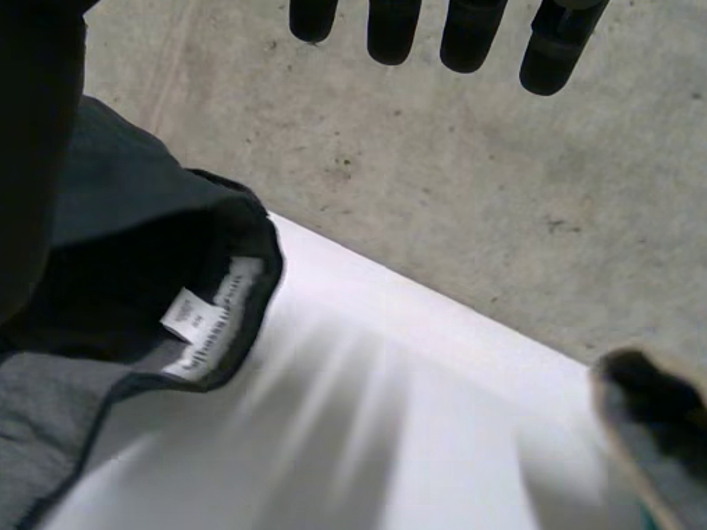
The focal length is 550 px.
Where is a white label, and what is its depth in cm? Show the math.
Position in the image: (189, 319)
Edge pixels: (173, 304), (210, 329)
Span in the image = √((210 - 173)² + (329 - 304)²) = 45 px
True span ≈ 2.1 cm
Depth = focal length × true span / span in the image = 550 × 2.1 / 45 = 25.7 cm
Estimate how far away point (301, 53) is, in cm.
52.8
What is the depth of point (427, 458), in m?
0.259
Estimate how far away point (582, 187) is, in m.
0.483
